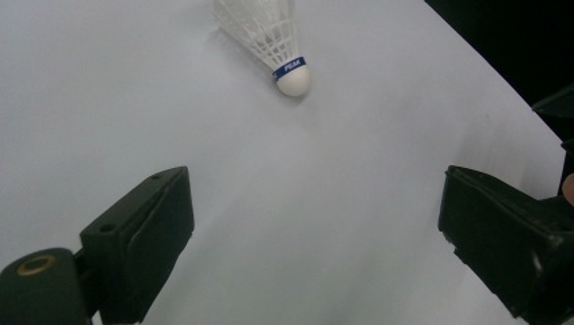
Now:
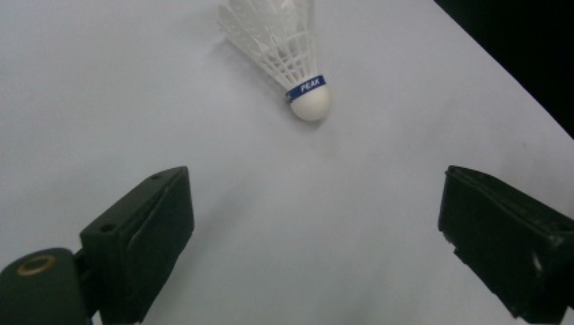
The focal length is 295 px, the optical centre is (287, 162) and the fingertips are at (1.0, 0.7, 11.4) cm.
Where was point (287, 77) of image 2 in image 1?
[273, 59]
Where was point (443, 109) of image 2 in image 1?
[414, 86]
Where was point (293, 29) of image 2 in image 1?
[276, 18]
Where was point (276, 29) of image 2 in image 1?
[262, 18]
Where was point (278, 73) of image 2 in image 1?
[265, 56]
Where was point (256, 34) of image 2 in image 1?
[245, 23]
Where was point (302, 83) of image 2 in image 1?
[286, 63]
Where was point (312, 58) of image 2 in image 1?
[293, 42]
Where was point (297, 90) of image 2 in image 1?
[281, 69]
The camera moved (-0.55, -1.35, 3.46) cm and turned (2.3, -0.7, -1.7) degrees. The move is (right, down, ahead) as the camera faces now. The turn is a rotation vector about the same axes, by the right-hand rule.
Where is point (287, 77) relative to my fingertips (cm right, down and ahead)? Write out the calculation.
In image 1: (273, 59)
Lens distortion: small
With the camera's turn undone = (273, 59) rotated by (-2.3, 0.7, 1.7) degrees = (280, 72)
Shift in x = 280 - 287 = -7 px, too small to triangulate
Depth: about 17.4 cm
Right of the camera = (x - centre x) * depth / focal length = (287 - 287) * 17.4 / 295 = 0.0 cm
Down from the camera = (y - centre y) * depth / focal length = (77 - 162) * 17.4 / 295 = -5.0 cm
Offset = (right, down, depth) - fingertips = (0.0, -5.0, 17.4) - (1.0, 0.7, 11.4) = (-1.0, -5.7, 6.0) cm
If I closed now, would that point be between the fingertips? no
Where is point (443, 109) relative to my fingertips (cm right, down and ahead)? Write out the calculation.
In image 1: (414, 86)
Lens distortion: small
With the camera's turn undone = (414, 86) rotated by (-2.3, 0.7, 1.7) degrees = (419, 102)
Shift in x = 419 - 443 = -24 px
Pixels from centre = 419 - 287 = 132 px
Depth = (focal length * move right - pixels from centre * move ahead) / shift = (295 * (-0.55) - 132 * 3.46) / (-24) = (-162.25 - 456.72) / (-24) = -618.97 / (-24) = 25.8 cm
Right of the camera: about 13.8 cm
Down from the camera: about -4.7 cm
Offset = (right, down, depth) - fingertips = (13.8, -4.7, 25.8) - (1.0, 0.7, 11.4) = (12.8, -5.4, 14.4) cm
If I closed now, would that point be between the fingertips? no
